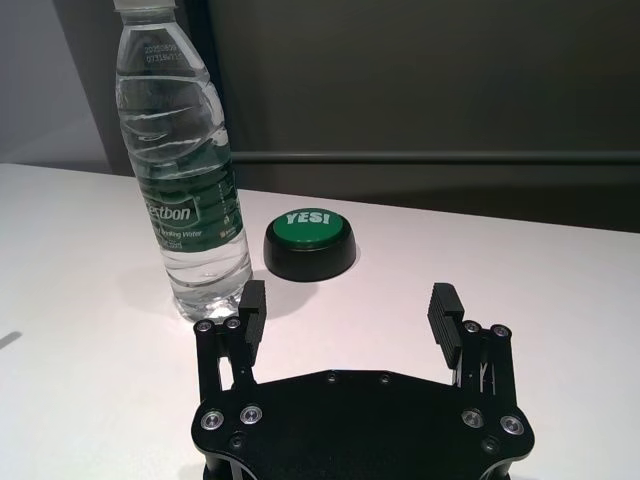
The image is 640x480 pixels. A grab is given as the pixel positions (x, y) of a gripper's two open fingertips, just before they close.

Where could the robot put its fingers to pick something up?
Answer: [[259, 251], [351, 266]]

